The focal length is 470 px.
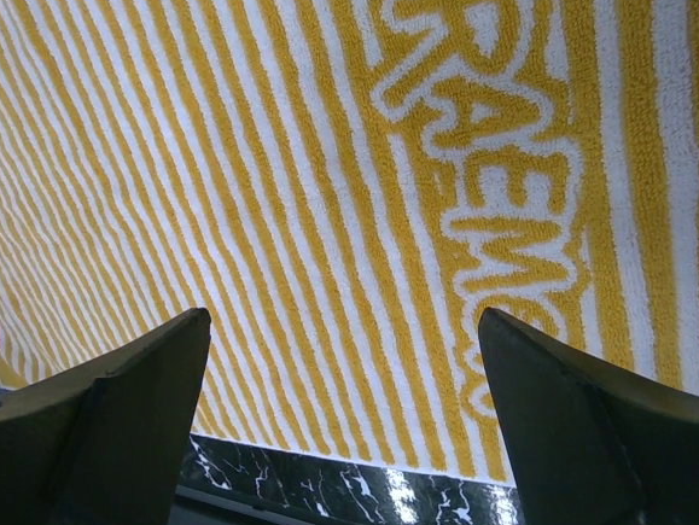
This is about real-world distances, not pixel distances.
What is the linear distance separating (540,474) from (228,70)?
0.659 feet

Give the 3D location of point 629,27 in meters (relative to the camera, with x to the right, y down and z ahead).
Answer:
(0.084, -0.070, 0.139)

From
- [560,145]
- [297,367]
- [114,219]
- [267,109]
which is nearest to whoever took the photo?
[560,145]

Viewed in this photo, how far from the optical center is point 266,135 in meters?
0.221

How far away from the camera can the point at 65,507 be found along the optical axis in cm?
7.4

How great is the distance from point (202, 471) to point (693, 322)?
378mm

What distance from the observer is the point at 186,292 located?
302 mm

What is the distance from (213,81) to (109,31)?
2.79 inches

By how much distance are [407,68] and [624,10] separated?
0.071 meters

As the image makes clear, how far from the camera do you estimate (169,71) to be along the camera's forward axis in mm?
232

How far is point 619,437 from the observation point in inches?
2.90

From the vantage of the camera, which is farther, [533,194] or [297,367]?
[297,367]

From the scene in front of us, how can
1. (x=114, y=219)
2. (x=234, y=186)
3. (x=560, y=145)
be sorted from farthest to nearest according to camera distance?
(x=114, y=219)
(x=234, y=186)
(x=560, y=145)

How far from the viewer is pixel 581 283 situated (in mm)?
179

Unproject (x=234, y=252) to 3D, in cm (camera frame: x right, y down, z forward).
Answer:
(-6.4, -0.5, 26.5)

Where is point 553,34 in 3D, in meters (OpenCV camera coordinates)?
(0.066, -0.073, 0.150)

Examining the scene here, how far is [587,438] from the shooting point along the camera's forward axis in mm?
84

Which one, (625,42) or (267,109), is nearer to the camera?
(625,42)

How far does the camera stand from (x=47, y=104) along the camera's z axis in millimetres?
292

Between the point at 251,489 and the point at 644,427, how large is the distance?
0.365 metres

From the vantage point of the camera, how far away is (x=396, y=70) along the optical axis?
0.588 feet

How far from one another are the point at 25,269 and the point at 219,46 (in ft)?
0.989
